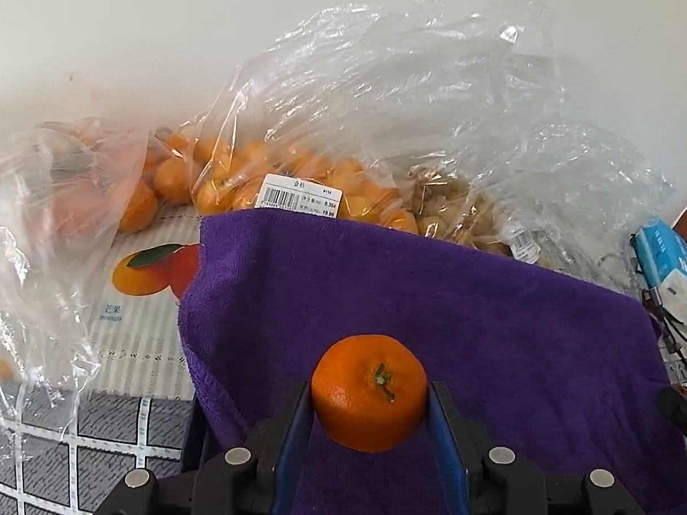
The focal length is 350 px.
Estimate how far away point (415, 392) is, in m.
0.11
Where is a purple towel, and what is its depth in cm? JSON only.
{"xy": [553, 359], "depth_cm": 22.3}
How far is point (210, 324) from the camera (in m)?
0.14
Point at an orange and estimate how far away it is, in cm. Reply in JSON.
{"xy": [369, 384], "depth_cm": 10.4}
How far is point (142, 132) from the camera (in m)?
0.19
